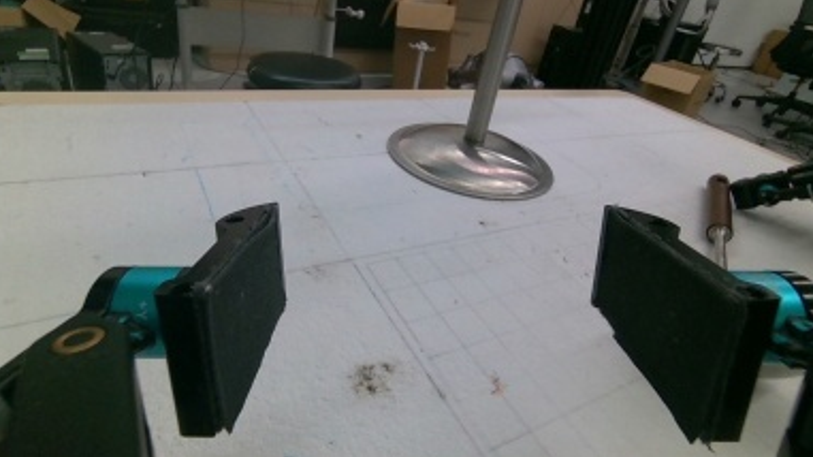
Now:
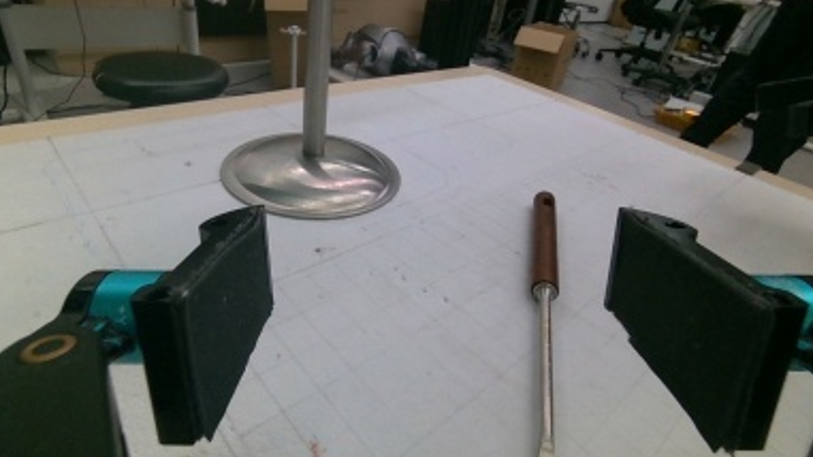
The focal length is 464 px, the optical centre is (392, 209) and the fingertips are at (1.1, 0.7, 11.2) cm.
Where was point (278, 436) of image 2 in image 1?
[462, 365]
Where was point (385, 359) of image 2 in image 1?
[554, 324]
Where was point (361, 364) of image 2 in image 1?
[533, 323]
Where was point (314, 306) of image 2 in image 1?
[483, 268]
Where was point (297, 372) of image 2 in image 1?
[474, 318]
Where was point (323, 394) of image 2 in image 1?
[499, 340]
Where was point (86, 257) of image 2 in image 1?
[285, 195]
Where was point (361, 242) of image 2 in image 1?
[522, 223]
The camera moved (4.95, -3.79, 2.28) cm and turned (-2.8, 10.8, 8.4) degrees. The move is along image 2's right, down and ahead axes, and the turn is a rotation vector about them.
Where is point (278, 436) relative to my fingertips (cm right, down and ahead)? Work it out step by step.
Same point in image 1: (462, 365)
Lens distortion: small
Corrected for the turn = (462, 365) rotated by (2.8, -10.8, -8.4) degrees = (394, 333)
Shift in x = 394 - 278 = 116 px
Pixels from centre = 394 - 392 = 2 px
Depth = (focal length · move right - pixels from centre · move ahead) / shift = (464 · 4.95 - 2 · 2.28) / 116 = (2296.8 - 4.56) / 116 = 2292.24 / 116 = 19.8 cm
Right of the camera = (x - centre x) · depth / focal length = (278 - 392) · 19.8 / 464 = -4.9 cm
Down from the camera = (y - centre y) · depth / focal length = (436 - 209) · 19.8 / 464 = 9.7 cm
Offset = (right, down, depth) - fingertips = (-4.9, 9.7, 19.8) - (1.1, 0.7, 11.2) = (-6.0, 9.0, 8.6) cm
Between the fingers? no
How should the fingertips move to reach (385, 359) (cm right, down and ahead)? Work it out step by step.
Same point in image 1: (554, 324)
Lens distortion: small
Corrected for the turn = (554, 324) rotated by (2.8, -10.8, -8.4) degrees = (472, 278)
Shift in x = 472 - 385 = 87 px
Pixels from centre = 472 - 392 = 80 px
Depth = (focal length · move right - pixels from centre · move ahead) / shift = (464 · 4.95 - 80 · 2.28) / 87 = (2296.8 - 182.4) / 87 = 2114.4 / 87 = 24.3 cm
Right of the camera = (x - centre x) · depth / focal length = (385 - 392) · 24.3 / 464 = -0.4 cm
Down from the camera = (y - centre y) · depth / focal length = (359 - 209) · 24.3 / 464 = 7.9 cm
Offset = (right, down, depth) - fingertips = (-0.4, 7.9, 24.3) - (1.1, 0.7, 11.2) = (-1.5, 7.2, 13.1) cm
Between the fingers? no
